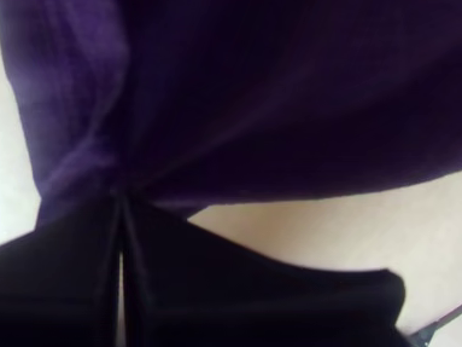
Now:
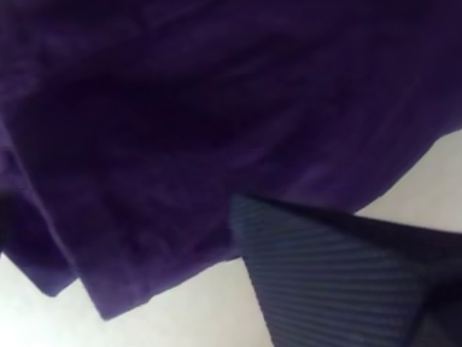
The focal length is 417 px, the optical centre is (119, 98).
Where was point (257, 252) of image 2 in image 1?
on the gripper
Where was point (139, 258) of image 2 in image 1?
moved
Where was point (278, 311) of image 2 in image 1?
on the gripper
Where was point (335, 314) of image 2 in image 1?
on the gripper
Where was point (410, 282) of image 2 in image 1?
on the gripper
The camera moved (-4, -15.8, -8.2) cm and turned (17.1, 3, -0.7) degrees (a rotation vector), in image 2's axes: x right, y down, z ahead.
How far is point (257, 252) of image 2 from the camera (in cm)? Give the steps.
In image 1: it moves with the camera, so can't triangulate
Depth ≈ 9.6 cm
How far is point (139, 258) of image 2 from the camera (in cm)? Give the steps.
In image 1: it moved, so can't triangulate
Depth ≈ 13.3 cm
